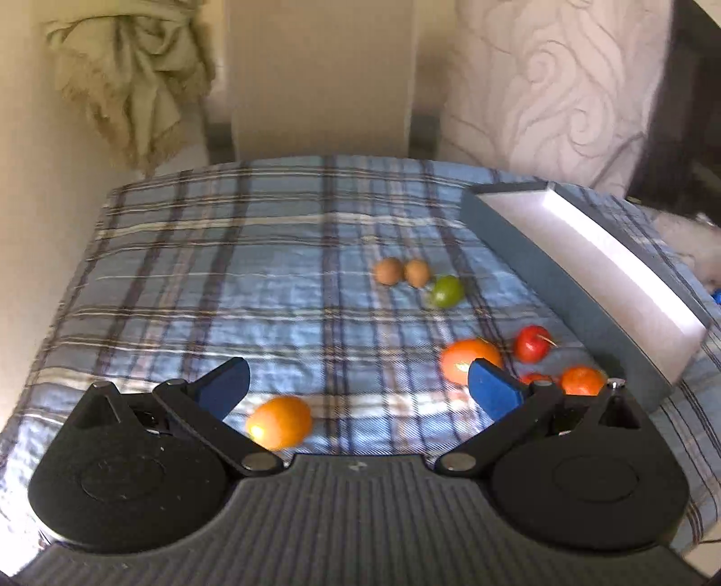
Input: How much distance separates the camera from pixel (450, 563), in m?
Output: Approximately 0.035 metres.
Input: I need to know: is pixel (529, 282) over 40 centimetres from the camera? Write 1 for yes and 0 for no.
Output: 0
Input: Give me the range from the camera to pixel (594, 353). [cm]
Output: Pixel (594, 353) sits about 23.1 centimetres away.
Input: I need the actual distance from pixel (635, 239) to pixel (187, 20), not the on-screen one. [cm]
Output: 74.5 centimetres
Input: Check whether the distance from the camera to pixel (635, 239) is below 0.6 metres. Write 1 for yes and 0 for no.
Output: 1
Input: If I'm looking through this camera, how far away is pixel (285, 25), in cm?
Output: 38.0 centimetres.
